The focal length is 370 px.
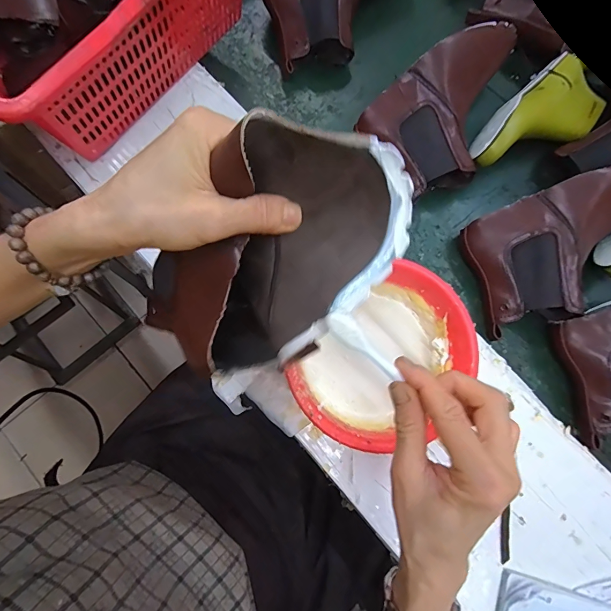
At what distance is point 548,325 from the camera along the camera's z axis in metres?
0.489

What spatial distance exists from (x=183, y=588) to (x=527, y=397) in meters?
0.399

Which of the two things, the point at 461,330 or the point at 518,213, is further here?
the point at 518,213

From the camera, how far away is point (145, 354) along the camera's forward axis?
120.1 centimetres

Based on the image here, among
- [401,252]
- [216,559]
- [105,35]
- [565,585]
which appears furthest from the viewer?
[565,585]

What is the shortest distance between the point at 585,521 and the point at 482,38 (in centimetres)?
59.7

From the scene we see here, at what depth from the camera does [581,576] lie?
0.395m

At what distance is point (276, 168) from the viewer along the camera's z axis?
0.226m

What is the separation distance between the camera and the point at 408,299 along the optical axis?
0.427 m

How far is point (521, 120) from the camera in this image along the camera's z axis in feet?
1.577

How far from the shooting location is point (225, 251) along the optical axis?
0.238 m

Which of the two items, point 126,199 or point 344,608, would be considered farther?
point 344,608

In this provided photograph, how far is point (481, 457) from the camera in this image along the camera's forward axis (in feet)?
0.714

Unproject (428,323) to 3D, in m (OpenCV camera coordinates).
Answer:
(0.144, 0.021, 0.428)

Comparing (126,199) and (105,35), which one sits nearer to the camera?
(126,199)

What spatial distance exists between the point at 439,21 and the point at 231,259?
2.078 ft

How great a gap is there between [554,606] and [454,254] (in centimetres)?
40.7

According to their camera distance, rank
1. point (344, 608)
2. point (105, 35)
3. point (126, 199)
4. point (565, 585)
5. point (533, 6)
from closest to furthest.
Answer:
point (126, 199) → point (105, 35) → point (565, 585) → point (344, 608) → point (533, 6)

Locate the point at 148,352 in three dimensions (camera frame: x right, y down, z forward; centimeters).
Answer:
(-51.7, 15.6, 120.4)

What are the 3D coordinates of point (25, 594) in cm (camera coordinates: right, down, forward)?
(-13.4, 13.8, 17.5)

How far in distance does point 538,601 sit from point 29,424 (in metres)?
1.340

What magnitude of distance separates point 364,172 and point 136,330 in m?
1.143

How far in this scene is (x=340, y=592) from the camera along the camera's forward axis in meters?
0.440
